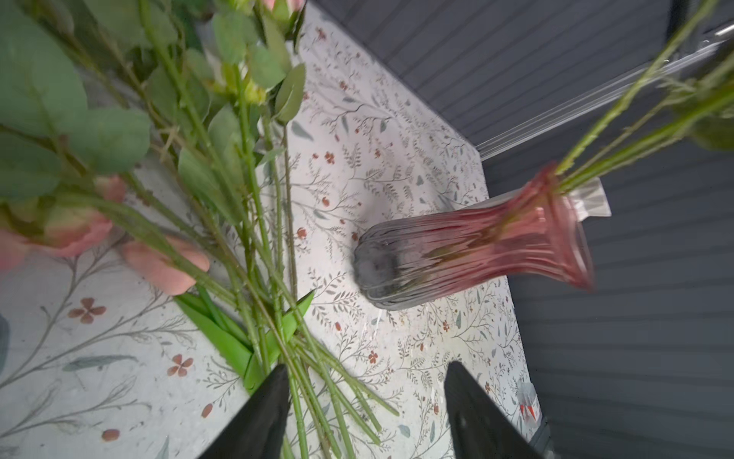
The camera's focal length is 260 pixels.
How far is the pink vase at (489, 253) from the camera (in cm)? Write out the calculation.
Physical size: about 20.6 cm
Edge pixels: (366, 296), (579, 223)
Apparent size = sqrt((579 - 366)^2 + (296 - 223)^2) = 225 px
Distance from the camera = focal length * physical size / apparent size = 260 * 20.6 / 225 = 23.8 cm
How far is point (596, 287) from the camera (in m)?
0.627
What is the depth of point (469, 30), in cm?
49.4
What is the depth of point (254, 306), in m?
0.190
